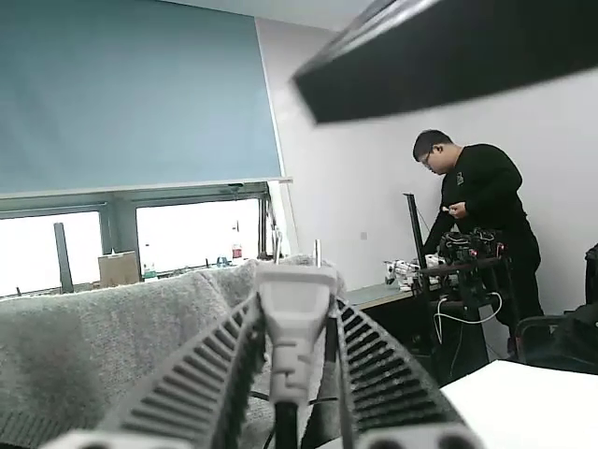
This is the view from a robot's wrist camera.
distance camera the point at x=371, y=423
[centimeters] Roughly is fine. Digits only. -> 8
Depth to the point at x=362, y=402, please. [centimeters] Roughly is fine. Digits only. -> 9
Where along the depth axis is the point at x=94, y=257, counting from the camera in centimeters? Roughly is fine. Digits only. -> 166
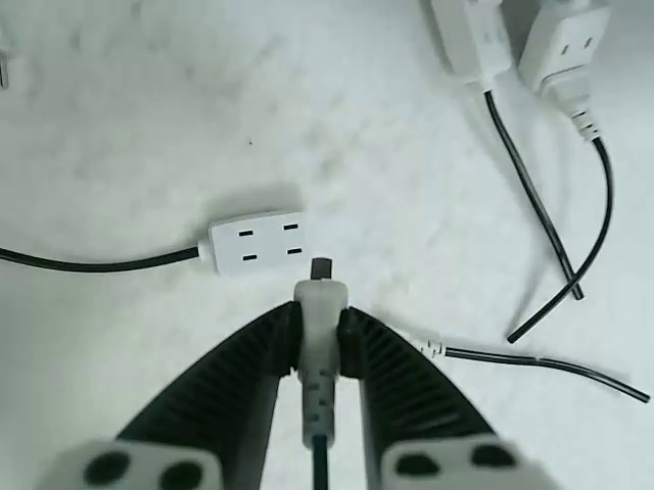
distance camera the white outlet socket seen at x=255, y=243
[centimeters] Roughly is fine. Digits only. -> 25
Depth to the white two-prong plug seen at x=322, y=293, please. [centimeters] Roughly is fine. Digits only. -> 13
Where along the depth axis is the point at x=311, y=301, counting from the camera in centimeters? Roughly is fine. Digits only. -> 13
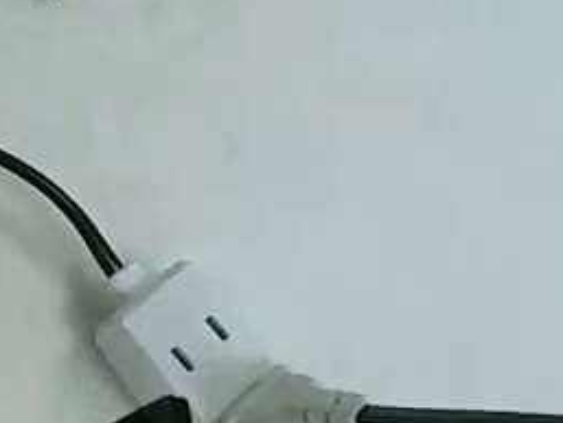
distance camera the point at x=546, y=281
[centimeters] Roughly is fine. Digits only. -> 30
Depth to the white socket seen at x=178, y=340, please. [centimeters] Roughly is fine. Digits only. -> 24
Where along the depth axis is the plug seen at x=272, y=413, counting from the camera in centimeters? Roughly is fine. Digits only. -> 23
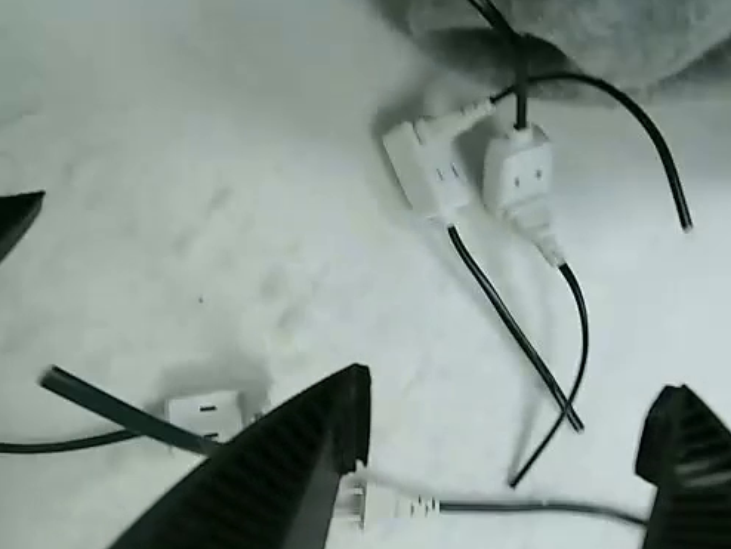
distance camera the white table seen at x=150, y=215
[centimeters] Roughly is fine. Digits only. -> 34
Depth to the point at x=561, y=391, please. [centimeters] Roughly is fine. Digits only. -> 35
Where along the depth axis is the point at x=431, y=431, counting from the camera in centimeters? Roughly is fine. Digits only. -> 34
